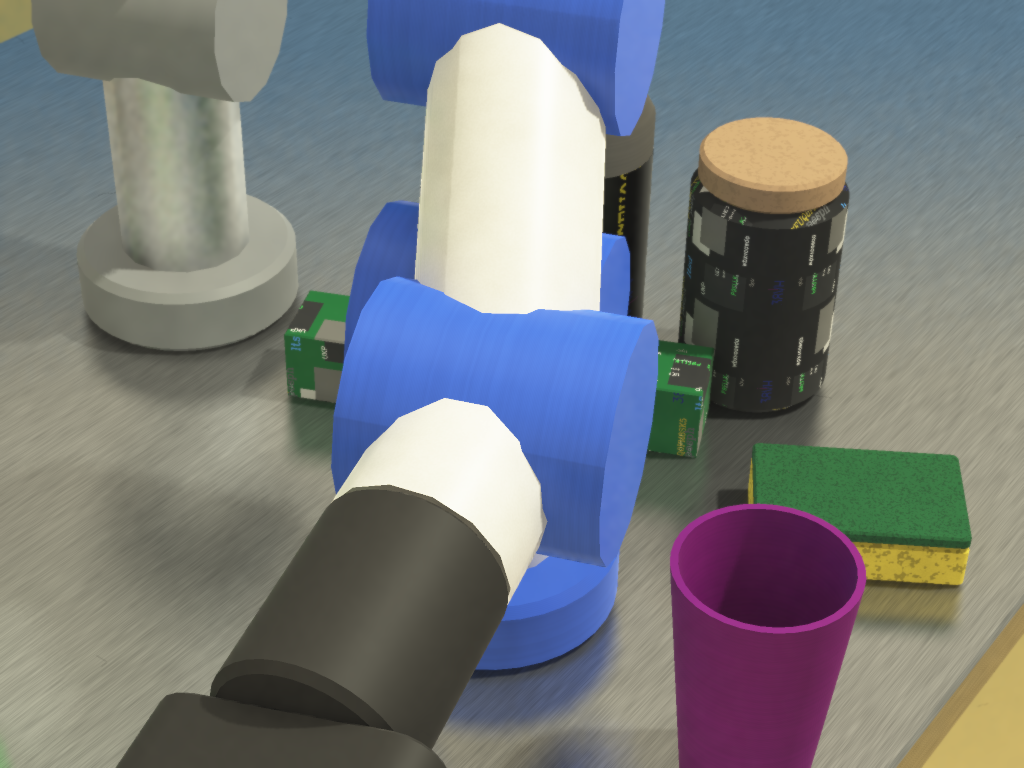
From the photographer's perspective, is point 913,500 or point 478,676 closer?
point 478,676

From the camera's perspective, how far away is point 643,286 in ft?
3.217

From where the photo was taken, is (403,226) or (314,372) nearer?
(403,226)

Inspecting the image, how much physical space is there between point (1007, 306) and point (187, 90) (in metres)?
0.444

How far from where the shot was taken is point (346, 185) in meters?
1.129

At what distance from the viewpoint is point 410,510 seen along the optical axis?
59.8cm

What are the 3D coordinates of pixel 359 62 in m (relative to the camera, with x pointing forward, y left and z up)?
(1.257, 0.098, 0.207)

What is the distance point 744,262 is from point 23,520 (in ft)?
1.149

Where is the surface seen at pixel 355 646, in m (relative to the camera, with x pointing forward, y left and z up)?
(0.561, 0.045, -0.076)

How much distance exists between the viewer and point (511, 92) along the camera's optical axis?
68.0 cm

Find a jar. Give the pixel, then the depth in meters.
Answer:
[764, 259], 0.898 meters

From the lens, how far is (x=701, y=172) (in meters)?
0.906

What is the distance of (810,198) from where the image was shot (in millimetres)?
886

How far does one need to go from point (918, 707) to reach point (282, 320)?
0.397 meters

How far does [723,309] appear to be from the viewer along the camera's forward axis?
922 mm

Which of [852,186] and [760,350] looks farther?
[852,186]

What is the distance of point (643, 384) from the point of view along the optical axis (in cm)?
67.0

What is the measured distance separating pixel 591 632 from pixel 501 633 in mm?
47

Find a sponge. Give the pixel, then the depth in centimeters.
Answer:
(875,505), 85.6 centimeters
